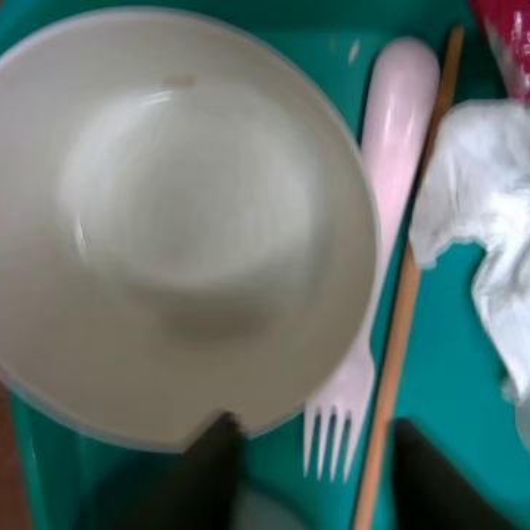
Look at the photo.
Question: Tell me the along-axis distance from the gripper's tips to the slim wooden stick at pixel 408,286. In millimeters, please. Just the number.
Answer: 85

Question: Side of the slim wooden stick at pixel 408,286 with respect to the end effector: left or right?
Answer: right

